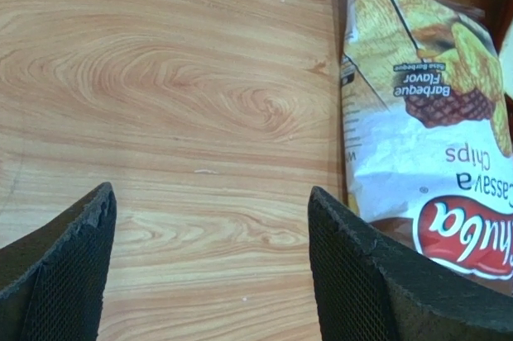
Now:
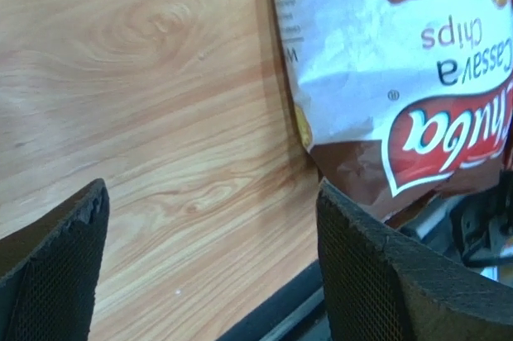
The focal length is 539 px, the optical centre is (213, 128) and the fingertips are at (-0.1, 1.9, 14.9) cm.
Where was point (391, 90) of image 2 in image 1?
[422, 187]
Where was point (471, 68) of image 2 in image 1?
[481, 184]
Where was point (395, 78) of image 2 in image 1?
[425, 179]
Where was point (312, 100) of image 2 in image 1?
[363, 188]
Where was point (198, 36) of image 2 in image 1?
[290, 124]
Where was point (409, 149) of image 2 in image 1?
[433, 229]
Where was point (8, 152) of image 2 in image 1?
[169, 140]
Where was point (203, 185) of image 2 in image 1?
[276, 226]
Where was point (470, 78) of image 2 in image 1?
[481, 191]
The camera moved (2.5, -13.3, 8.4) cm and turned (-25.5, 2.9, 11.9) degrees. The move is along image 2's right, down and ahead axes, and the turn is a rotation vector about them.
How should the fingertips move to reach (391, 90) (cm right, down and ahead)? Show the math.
Same point in image 1: (422, 187)
Lens distortion: small
With the camera's turn undone = (422, 187) rotated by (25.5, -2.9, -11.9) degrees = (386, -103)
Disparity in y = -103 - 90 = -193 px
Pixels from centre = -103 - 128 = -231 px
Depth = (focal length × move down - pixels from centre × move ahead) / disparity = (539 × (-13.3) - (-231) × 8.4) / (-193) = (-7168.7 - (-1940.4)) / (-193) = -5228.3 / (-193) = 27.1 cm
Right of the camera = (x - centre x) × depth / focal length = (391 - 213) × 27.1 / 539 = 8.9 cm
Down from the camera = (y - centre y) × depth / focal length = (90 - 128) × 27.1 / 539 = -1.9 cm
From the fingertips = (right, down, depth) - fingertips = (8.9, -1.9, 27.1) - (-0.1, 1.9, 14.9) = (9.0, -3.8, 12.2) cm
Between the fingers? no
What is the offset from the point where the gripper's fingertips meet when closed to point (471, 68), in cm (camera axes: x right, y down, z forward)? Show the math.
Same point in image 1: (481, 184)
Lens distortion: small
With the camera's turn undone = (481, 184) rotated by (25.5, -2.9, -11.9) degrees = (447, -119)
Disparity in y = -119 - 68 = -187 px
Pixels from centre = -119 - 128 = -247 px
Depth = (focal length × move down - pixels from centre × move ahead) / disparity = (539 × (-13.3) - (-247) × 8.4) / (-187) = (-7168.7 - (-2074.8)) / (-187) = -5093.9 / (-187) = 27.2 cm
Right of the camera = (x - centre x) × depth / focal length = (471 - 213) × 27.2 / 539 = 13.0 cm
Down from the camera = (y - centre y) × depth / focal length = (68 - 128) × 27.2 / 539 = -3.0 cm
From the fingertips = (right, down, depth) - fingertips = (13.0, -3.0, 27.2) - (-0.1, 1.9, 14.9) = (13.1, -4.9, 12.3) cm
Between the fingers? no
